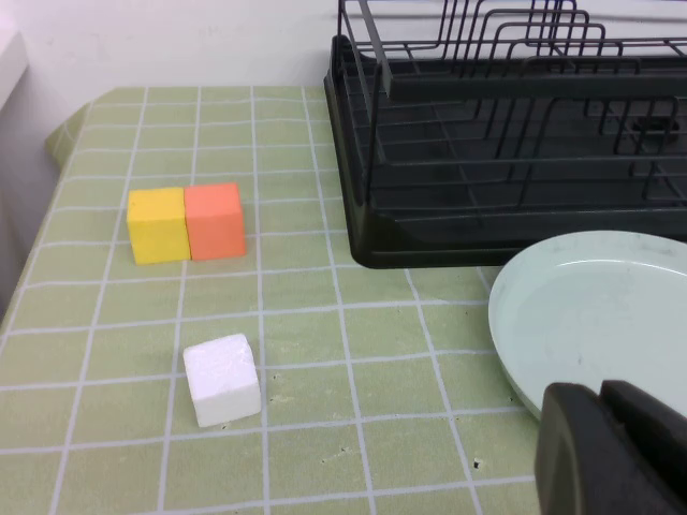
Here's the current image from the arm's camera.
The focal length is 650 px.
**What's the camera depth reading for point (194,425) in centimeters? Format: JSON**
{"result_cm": 35.0}

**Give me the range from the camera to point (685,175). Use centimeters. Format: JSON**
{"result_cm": 51.1}

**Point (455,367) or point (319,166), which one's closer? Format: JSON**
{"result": "point (455,367)"}

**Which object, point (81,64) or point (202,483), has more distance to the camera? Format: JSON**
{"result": "point (81,64)"}

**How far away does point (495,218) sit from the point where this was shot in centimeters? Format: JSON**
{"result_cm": 45.2}

